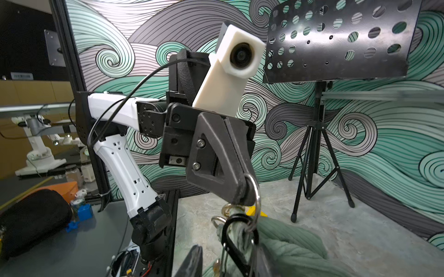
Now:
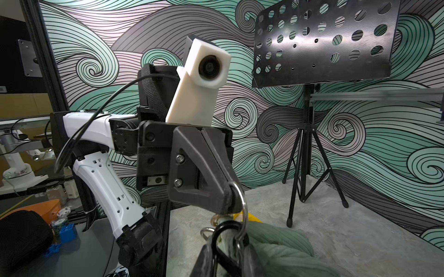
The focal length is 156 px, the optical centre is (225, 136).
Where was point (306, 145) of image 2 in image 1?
[315, 143]
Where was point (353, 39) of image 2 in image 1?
[369, 36]
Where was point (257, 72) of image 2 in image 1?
[269, 68]
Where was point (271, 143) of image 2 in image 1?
[279, 139]
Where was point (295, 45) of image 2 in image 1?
[308, 41]
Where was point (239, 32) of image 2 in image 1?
[253, 27]
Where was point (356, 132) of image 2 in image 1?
[367, 132]
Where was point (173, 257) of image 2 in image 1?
[180, 241]
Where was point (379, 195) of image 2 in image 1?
[387, 197]
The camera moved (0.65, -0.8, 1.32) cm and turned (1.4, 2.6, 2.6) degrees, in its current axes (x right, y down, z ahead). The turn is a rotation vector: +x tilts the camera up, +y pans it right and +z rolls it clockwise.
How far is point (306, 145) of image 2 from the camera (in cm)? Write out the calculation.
Match in image 1: (315, 143)
Lens distortion: small
Corrected for the turn = (315, 143) rotated by (-1.4, -2.6, -2.6) degrees = (306, 143)
Disparity in y = 143 − 145 = -2 px, too small to triangulate
Depth by eye ≈ 58.0 cm
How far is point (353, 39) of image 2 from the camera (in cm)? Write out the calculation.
Match in image 1: (369, 36)
Lens distortion: small, but non-square pixels can throw off triangulation
Depth by eye ≈ 36.9 cm
